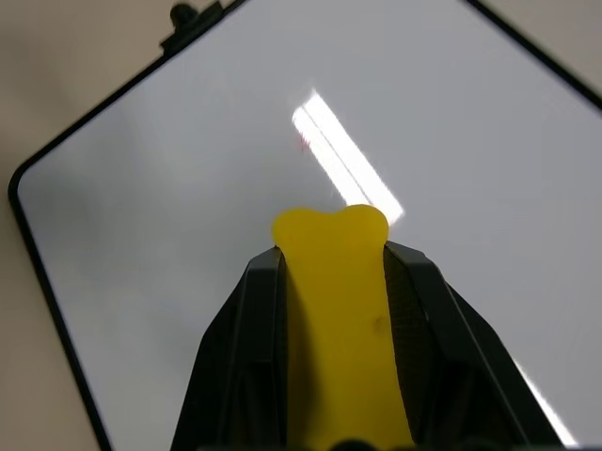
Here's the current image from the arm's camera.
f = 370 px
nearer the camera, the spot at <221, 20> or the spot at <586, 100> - the spot at <586, 100>
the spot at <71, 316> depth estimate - 14.7 centimeters
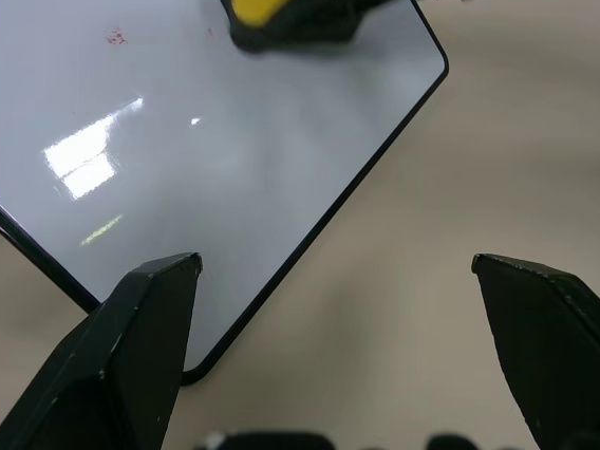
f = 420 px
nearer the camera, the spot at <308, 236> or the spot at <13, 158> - the spot at <13, 158>
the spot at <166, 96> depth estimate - 15.7 centimeters
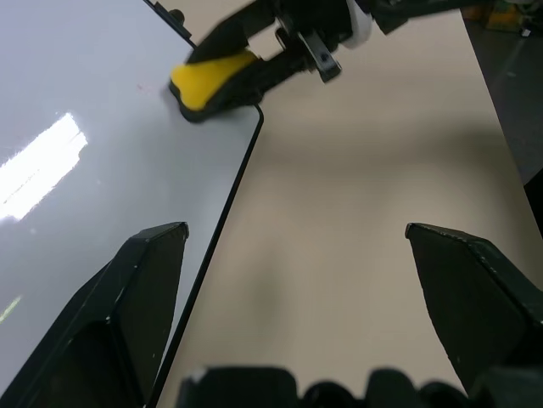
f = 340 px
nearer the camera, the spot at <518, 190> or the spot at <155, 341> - the spot at <155, 341>
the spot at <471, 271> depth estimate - 7.2 centimeters
